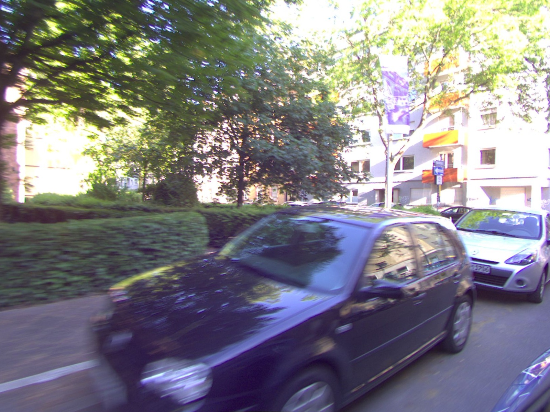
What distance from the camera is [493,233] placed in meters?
6.19

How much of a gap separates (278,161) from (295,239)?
6953 mm

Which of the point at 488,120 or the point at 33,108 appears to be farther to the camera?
the point at 488,120

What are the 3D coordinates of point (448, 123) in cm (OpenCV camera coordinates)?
(1364, -625, 2753)

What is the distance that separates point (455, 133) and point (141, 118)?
2475cm

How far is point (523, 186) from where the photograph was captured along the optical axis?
25724 millimetres

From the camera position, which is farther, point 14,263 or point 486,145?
point 486,145

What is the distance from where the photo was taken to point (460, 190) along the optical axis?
26902 millimetres

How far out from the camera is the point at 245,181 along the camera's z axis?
57.8 ft

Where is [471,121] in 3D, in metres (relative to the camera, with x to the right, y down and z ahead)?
(14.62, -6.09, 26.18)

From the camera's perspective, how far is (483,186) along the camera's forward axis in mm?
25759

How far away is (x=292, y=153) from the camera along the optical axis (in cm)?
985

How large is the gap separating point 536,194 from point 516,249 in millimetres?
22441

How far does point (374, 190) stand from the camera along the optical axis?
32142 millimetres

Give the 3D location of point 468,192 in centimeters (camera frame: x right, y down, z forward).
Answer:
(1450, -100, 2637)

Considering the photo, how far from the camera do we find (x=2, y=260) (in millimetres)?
3809

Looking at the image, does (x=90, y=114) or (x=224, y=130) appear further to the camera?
(x=224, y=130)

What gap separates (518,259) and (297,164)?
18.4 feet

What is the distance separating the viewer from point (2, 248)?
381 cm

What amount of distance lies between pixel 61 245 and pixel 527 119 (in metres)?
28.4

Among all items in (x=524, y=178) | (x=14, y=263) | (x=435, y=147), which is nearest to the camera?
(x=14, y=263)

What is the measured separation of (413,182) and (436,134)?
4.30 metres

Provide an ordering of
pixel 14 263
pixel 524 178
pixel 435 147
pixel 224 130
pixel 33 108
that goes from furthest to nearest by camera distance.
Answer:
pixel 435 147
pixel 524 178
pixel 224 130
pixel 33 108
pixel 14 263
